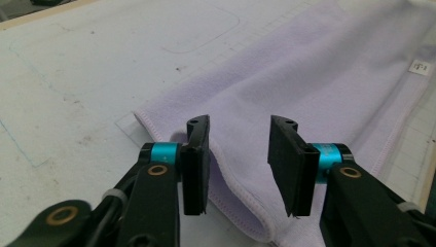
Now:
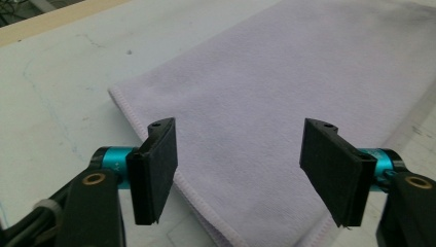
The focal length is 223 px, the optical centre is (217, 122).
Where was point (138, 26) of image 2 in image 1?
[100, 17]
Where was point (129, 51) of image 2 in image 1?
[92, 32]
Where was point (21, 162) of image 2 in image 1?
[10, 95]
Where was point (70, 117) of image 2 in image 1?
[47, 70]
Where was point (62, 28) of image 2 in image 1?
[39, 20]
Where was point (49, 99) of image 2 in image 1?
[31, 61]
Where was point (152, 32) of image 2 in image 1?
[111, 20]
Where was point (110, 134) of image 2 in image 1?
[77, 77]
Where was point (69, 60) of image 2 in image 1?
[45, 39]
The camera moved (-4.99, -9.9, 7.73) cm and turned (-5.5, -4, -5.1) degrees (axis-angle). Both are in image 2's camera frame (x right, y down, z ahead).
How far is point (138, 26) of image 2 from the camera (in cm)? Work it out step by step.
Same point in image 1: (100, 17)
Lens distortion: small
Corrected for the turn = (100, 17) rotated by (5.5, 4, 5.1) degrees = (124, -16)
Parallax in y = -16 - 26 = -42 px
Pixels from centre = -16 - 122 = -138 px
Depth = (focal length * move down - pixels from centre * move ahead) / parallax = (223 * (-9.9) - (-138) * 7.73) / (-42) = (-2207.7 - (-1066.74)) / (-42) = -1140.96 / (-42) = 27.2 cm
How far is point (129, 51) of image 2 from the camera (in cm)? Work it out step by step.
Same point in image 1: (92, 32)
Lens distortion: small
Corrected for the turn = (92, 32) rotated by (5.5, 4, 5.1) degrees = (116, -1)
Parallax in y = -1 - 51 = -52 px
Pixels from centre = -1 - 122 = -123 px
Depth = (focal length * move down - pixels from centre * move ahead) / parallax = (223 * (-9.9) - (-123) * 7.73) / (-52) = (-2207.7 - (-950.79)) / (-52) = -1256.91 / (-52) = 24.2 cm
